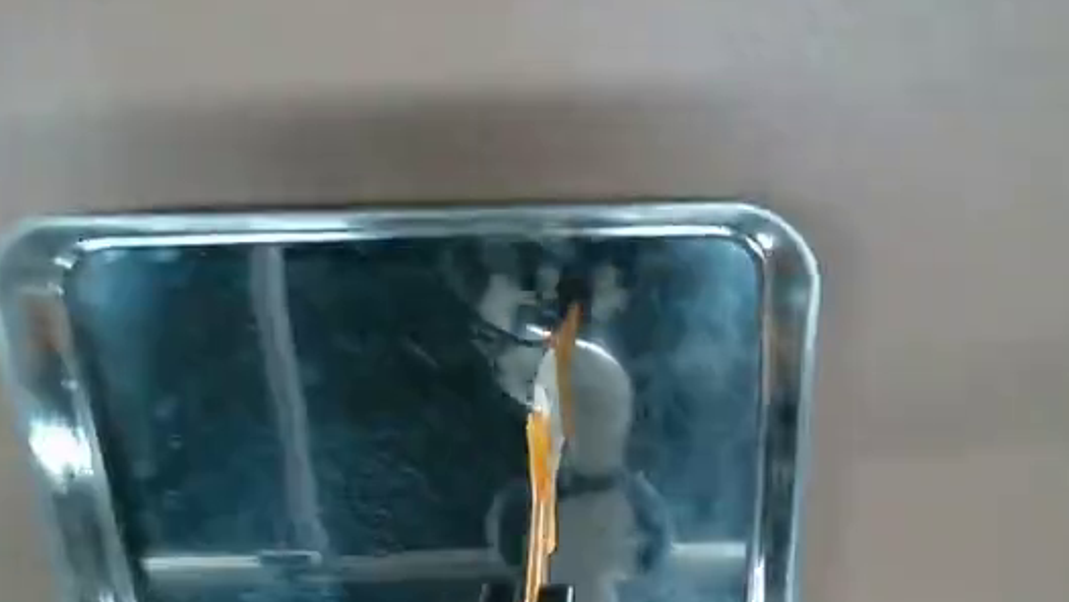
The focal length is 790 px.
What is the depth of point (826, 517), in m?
0.290
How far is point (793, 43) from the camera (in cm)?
24.2
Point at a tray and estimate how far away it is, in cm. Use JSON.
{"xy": [271, 405], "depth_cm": 28.2}
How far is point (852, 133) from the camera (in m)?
0.249
